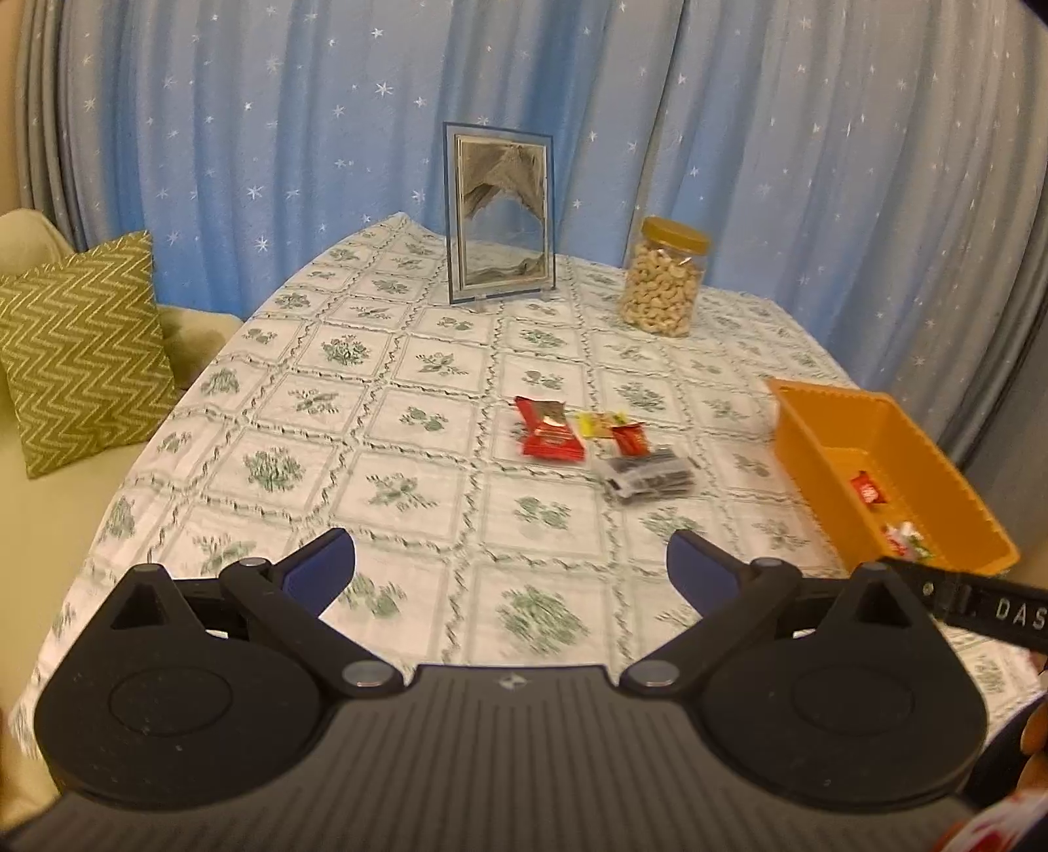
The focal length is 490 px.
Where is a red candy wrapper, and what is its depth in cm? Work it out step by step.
Position in the image: (551, 439)
Edge pixels: (548, 459), (551, 401)
Size in the image = √((551 - 548)² + (459 - 401)²) = 58 px
True size ≈ 4.8 cm
Depth = focal length × true size / size in the image = 490 × 4.8 / 58 = 40.6 cm
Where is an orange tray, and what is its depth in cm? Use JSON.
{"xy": [831, 433], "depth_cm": 45.5}
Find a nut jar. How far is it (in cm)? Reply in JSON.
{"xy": [667, 267], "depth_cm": 57.2}
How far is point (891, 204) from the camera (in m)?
0.757
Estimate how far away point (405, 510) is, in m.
0.322
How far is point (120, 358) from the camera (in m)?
0.670
